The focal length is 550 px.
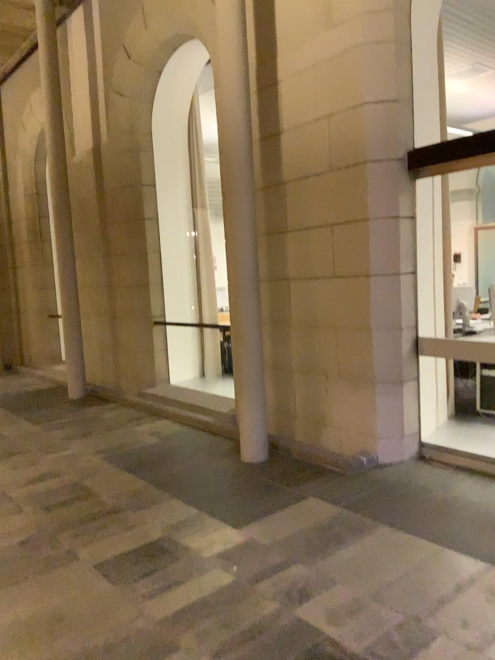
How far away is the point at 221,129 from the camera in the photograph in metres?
3.98

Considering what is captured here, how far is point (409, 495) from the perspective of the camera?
3406 millimetres

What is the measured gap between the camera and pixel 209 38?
13.4 feet

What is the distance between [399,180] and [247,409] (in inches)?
78.3

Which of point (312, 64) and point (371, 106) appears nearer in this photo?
point (371, 106)

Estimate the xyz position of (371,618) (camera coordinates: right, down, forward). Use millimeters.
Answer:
(505, 1197, 2219)

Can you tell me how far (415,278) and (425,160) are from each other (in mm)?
832

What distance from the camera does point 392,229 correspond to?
12.7 feet

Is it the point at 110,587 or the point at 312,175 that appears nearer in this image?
the point at 110,587

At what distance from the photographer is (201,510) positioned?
10.9 feet

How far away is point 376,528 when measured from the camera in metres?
2.98

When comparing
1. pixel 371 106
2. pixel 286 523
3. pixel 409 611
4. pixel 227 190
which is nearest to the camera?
pixel 409 611

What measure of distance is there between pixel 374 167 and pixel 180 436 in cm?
278

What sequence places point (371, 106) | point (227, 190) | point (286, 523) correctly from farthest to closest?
point (227, 190)
point (371, 106)
point (286, 523)

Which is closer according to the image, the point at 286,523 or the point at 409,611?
the point at 409,611

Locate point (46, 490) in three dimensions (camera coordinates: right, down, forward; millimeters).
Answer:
(-1393, 1164, 3822)

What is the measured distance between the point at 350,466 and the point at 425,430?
67cm

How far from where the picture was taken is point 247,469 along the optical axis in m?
4.00

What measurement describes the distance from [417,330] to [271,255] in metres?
1.36

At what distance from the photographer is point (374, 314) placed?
3875 millimetres

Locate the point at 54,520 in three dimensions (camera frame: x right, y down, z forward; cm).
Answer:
(-116, 120, 332)

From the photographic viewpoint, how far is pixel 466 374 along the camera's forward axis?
4.56 m

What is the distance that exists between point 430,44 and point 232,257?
2258mm
